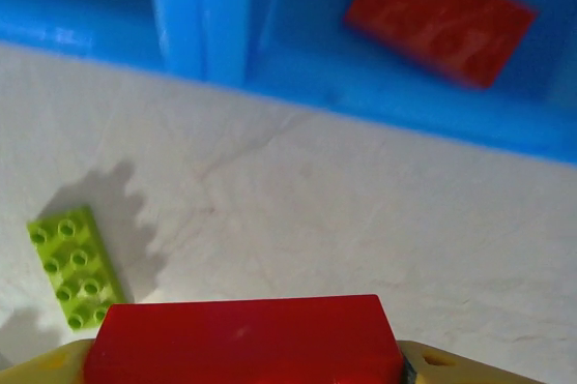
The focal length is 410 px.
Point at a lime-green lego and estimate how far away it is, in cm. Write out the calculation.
Pixel: (66, 242)
Edge pixels: (50, 280), (108, 257)
Apparent size = √((108 - 50)² + (280 - 257)²) = 62 px
Actual size ≈ 3.2 cm
Distance from the camera = focal length × actual size / apparent size = 410 × 3.2 / 62 = 21.2 cm
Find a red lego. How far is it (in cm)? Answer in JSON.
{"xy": [283, 380], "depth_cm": 7.8}
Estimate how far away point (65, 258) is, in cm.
20.5
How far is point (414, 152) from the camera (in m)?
0.19
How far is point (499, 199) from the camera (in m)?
0.19
